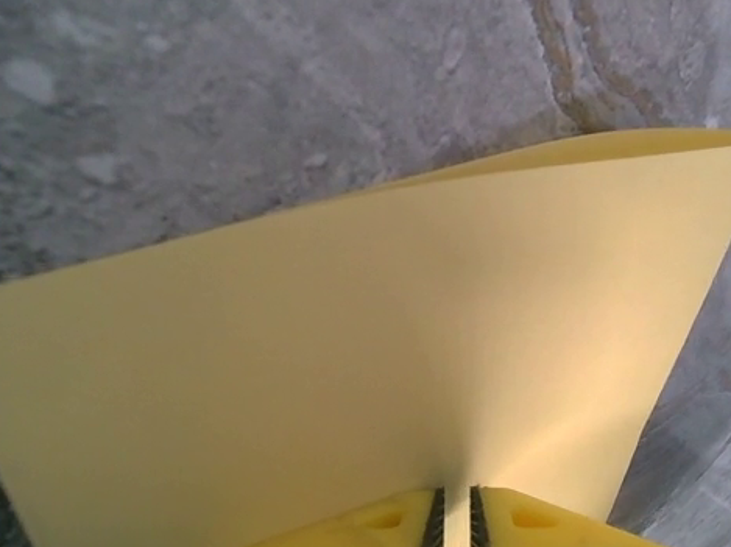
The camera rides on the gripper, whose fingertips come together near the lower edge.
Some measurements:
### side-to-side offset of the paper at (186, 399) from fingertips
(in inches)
1.0 to the left

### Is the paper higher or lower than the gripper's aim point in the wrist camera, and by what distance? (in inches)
1.5 up

